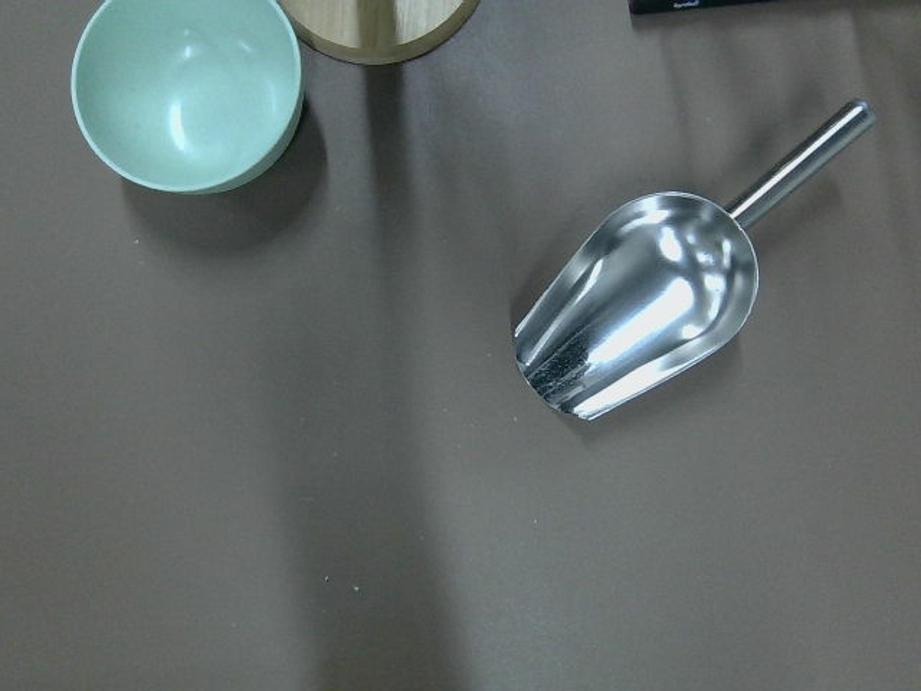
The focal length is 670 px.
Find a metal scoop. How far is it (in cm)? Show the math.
Pixel: (656, 291)
Edges: (666, 191), (744, 321)
Apparent span = √((744 - 666)² + (321 - 191)²) = 152 px
Physical span ≈ 8.5 cm
Distance = focal length × physical span / apparent span = 670 × 8.5 / 152 = 37.5 cm
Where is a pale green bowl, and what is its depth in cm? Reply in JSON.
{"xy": [187, 94], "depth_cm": 42.8}
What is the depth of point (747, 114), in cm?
41.9
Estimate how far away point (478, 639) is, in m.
0.41
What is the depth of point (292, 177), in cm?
43.0
